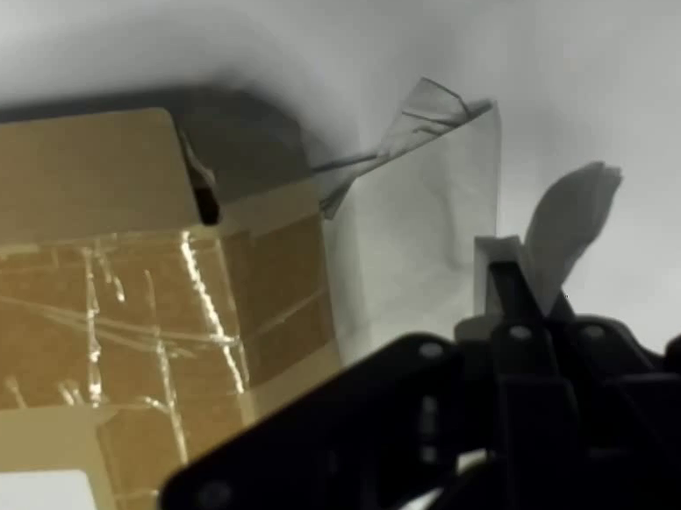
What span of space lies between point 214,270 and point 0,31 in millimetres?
122

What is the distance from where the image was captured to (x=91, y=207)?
20.0 cm

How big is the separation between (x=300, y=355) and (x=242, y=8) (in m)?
0.123

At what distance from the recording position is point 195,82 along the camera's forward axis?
0.236 meters

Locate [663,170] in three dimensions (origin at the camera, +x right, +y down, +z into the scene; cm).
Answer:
(12.3, -3.2, 23.5)

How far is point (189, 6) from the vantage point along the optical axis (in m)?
0.227

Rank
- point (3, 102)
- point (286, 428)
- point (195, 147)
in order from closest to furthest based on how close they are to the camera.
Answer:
point (286, 428)
point (195, 147)
point (3, 102)

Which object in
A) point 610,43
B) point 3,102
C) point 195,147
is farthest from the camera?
point 3,102

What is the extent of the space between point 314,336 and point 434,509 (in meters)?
0.148

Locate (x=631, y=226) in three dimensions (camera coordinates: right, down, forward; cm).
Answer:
(11.4, -1.1, 24.2)

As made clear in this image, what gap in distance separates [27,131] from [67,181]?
0.025 m

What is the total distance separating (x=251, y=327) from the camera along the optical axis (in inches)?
8.16

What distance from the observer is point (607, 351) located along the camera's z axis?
118mm

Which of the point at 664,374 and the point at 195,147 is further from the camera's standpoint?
the point at 195,147

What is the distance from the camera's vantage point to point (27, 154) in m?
0.211

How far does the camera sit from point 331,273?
0.827ft

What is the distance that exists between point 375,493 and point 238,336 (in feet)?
0.335

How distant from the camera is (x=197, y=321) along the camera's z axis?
7.97 inches

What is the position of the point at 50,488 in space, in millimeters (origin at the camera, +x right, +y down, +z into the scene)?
(-93, 75, 220)

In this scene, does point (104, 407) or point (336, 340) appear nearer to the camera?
point (104, 407)

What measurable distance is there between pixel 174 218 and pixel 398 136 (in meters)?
0.088

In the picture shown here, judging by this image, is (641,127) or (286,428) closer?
(286,428)

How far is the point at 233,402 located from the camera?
0.211 metres
